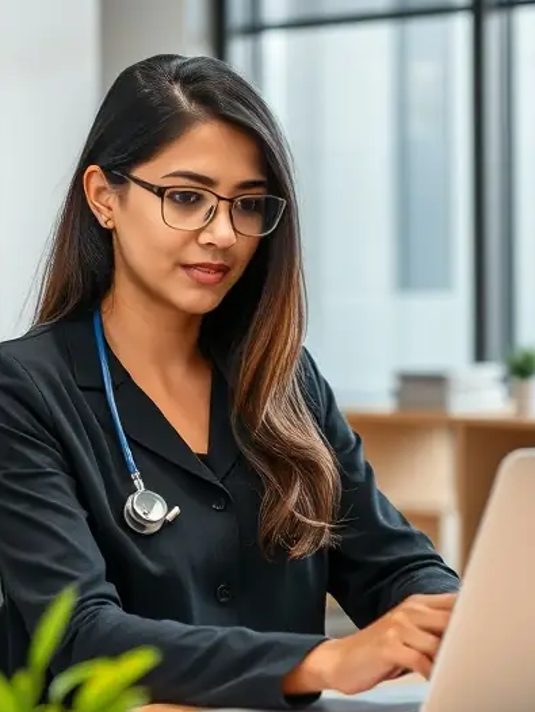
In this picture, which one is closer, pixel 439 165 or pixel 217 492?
pixel 217 492

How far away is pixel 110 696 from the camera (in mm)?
985

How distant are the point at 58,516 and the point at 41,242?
7.60ft

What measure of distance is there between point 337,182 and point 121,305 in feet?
14.2

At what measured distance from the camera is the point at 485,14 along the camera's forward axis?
19.2ft

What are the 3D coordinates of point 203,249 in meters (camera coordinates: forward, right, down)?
(2.01, -0.07, -0.11)

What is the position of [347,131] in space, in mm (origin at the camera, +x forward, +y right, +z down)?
(6320, 270, -758)

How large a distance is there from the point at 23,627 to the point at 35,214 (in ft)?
7.29

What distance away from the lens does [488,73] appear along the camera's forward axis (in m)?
5.85

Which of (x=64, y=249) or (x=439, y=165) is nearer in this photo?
(x=64, y=249)

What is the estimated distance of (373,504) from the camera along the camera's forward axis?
2147 mm

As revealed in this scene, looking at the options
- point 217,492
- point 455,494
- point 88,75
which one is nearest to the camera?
point 217,492

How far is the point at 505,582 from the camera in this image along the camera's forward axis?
1378mm

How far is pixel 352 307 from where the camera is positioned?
6353 millimetres

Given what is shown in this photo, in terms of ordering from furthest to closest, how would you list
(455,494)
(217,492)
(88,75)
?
1. (455,494)
2. (88,75)
3. (217,492)

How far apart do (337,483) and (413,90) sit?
4.15 metres

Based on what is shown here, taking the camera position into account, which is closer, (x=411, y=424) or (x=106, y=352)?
(x=106, y=352)

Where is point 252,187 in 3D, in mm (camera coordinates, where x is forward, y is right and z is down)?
(2043, -16, -184)

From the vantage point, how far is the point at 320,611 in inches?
83.2

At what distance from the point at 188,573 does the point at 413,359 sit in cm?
426

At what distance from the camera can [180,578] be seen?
197cm

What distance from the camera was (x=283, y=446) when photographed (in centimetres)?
207

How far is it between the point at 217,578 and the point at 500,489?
725 mm
